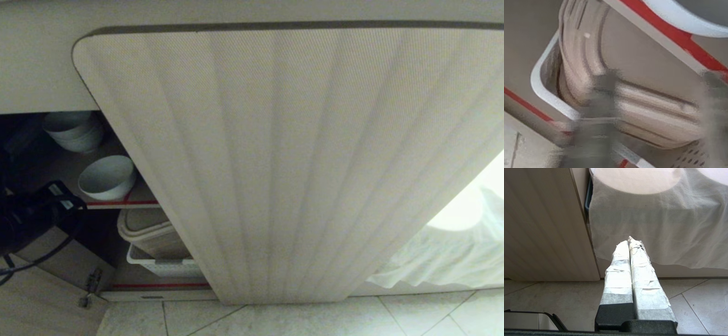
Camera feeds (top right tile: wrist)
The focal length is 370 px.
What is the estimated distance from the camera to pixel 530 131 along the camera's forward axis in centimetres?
57.6

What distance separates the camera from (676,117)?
1.109 ft

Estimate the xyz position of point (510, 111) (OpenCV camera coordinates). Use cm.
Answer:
(-17.1, 4.5, 59.6)

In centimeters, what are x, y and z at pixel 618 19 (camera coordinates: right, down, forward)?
(0.2, -5.7, 33.2)

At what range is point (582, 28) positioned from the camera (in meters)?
0.329

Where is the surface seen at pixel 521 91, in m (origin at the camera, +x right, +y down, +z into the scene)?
(-0.154, 0.013, 0.609)

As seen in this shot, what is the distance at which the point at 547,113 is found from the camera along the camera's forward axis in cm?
61.0

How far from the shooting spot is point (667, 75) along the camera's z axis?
0.336 meters

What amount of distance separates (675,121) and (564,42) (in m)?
0.125

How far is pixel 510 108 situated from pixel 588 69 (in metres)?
0.312

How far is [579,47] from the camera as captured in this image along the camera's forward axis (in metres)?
0.327

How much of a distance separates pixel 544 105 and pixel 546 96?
194 mm

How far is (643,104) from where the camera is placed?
0.335 meters

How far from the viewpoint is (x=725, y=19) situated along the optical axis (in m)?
0.195

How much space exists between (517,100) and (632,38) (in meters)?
0.336

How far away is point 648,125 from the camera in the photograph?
440mm

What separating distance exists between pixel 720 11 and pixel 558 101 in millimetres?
267
